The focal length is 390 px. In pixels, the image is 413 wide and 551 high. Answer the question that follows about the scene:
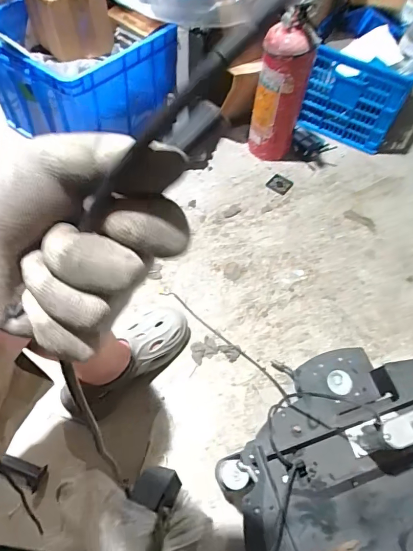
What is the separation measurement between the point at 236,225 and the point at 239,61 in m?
0.465

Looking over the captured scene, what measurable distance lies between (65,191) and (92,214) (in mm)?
15

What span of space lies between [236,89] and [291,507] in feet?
3.461

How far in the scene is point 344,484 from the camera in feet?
2.037

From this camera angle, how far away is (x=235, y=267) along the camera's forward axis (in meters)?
1.017

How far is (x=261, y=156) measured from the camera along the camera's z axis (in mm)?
1240

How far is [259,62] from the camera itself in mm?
1096

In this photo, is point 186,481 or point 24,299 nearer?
point 24,299

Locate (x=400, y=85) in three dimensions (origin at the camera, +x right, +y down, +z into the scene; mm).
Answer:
(547, -536, 1102)

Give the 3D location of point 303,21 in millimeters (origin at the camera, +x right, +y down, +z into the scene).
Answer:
(240, -629, 967)

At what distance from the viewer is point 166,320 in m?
0.836

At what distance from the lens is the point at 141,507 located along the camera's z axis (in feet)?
1.882

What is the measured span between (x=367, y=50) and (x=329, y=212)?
1.835ft

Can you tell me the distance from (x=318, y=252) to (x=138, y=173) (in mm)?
953

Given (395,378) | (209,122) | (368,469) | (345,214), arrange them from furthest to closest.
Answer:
(209,122)
(345,214)
(395,378)
(368,469)

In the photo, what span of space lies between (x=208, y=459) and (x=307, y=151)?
941 millimetres

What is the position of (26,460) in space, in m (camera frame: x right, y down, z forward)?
(-0.340, 0.349, 0.738)

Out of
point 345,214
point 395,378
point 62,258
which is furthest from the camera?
point 345,214

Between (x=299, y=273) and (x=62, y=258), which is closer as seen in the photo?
(x=62, y=258)

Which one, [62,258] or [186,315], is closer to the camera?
[62,258]

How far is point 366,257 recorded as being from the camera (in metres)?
1.056

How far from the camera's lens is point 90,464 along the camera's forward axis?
732mm

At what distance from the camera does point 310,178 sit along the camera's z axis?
1217 mm
